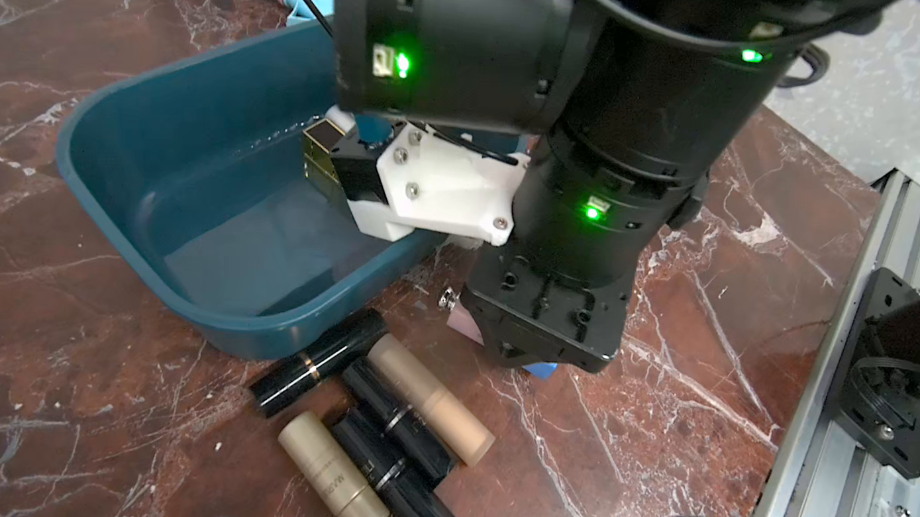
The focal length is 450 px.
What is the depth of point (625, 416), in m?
0.293
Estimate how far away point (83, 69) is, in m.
0.319
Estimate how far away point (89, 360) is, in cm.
23.0
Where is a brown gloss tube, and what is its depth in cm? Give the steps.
Pixel: (419, 387)
Opposite edges: (376, 342), (484, 454)
Size in the image = √((484 - 376)² + (454 - 342)²) = 156 px
Physical size ≈ 8.3 cm
Depth = focal length · physical size / size in the image = 450 · 8.3 / 156 = 23.9 cm
